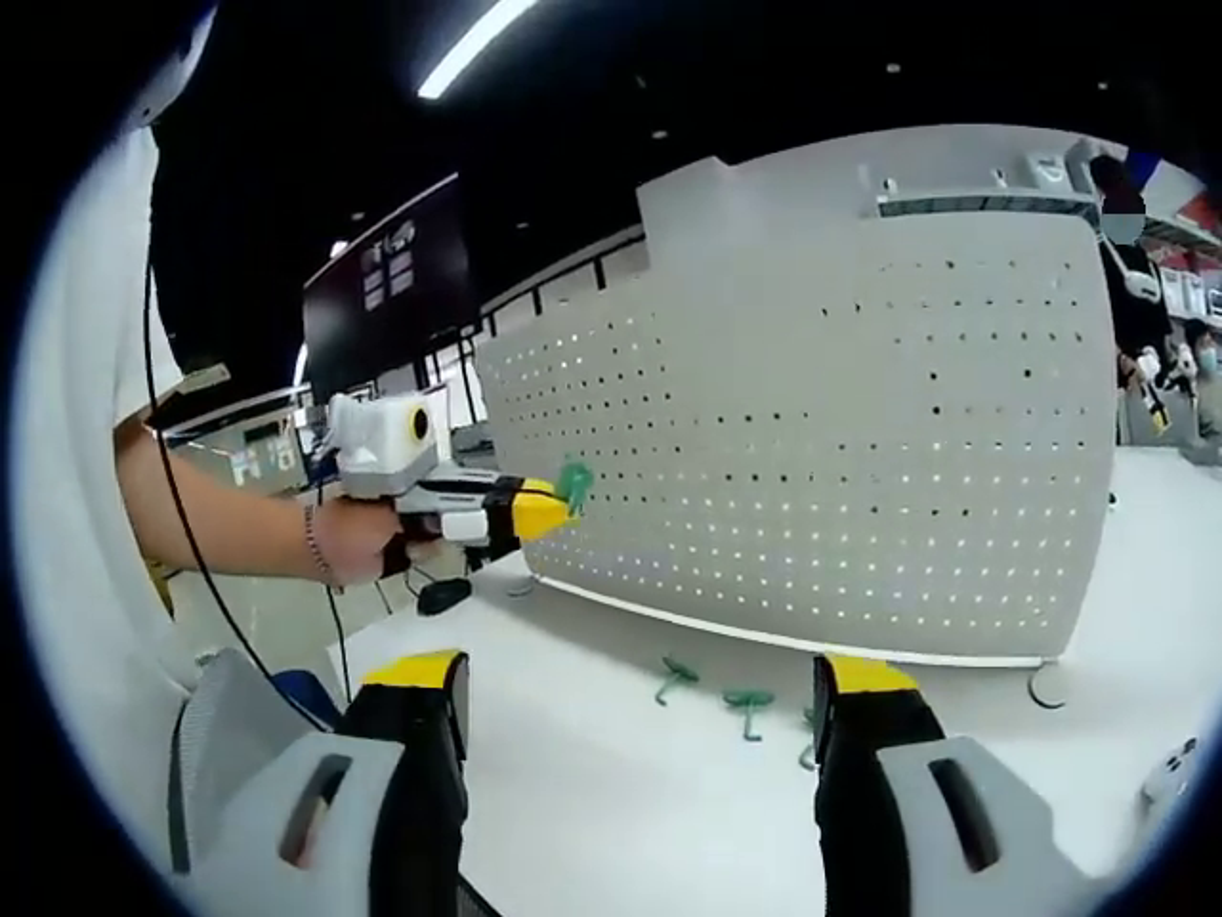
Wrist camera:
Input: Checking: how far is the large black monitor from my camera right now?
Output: The depth is 667 mm.
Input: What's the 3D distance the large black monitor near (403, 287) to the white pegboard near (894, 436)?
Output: That's roughly 854 mm.
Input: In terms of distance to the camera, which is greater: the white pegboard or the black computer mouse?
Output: That's the black computer mouse.
